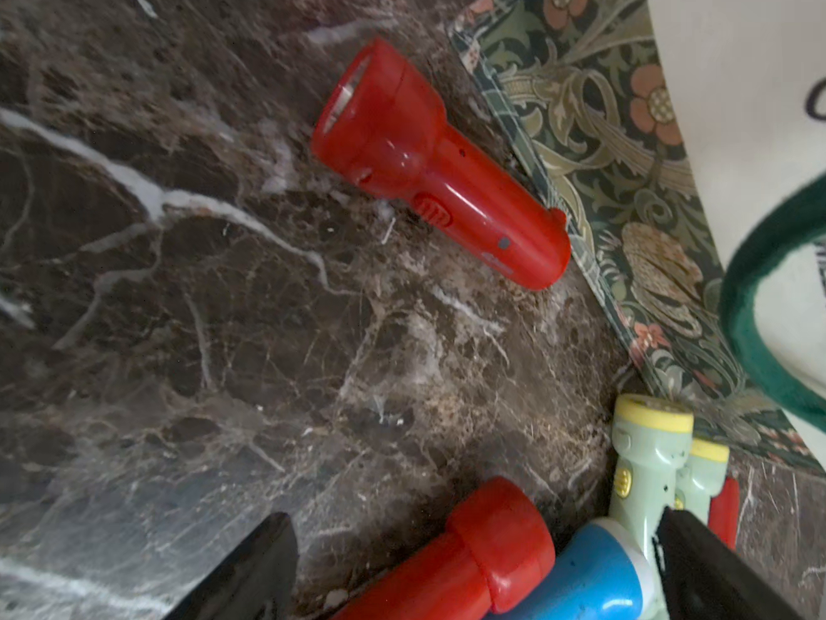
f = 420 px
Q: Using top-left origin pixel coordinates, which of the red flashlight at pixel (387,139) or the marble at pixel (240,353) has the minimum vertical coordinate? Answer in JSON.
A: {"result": "the red flashlight"}
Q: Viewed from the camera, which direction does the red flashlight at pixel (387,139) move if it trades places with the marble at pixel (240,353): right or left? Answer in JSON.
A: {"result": "left"}
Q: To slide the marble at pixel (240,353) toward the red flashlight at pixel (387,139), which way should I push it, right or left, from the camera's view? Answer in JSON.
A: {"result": "right"}
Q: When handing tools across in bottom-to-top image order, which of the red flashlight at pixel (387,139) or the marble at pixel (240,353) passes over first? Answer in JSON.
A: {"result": "the marble"}
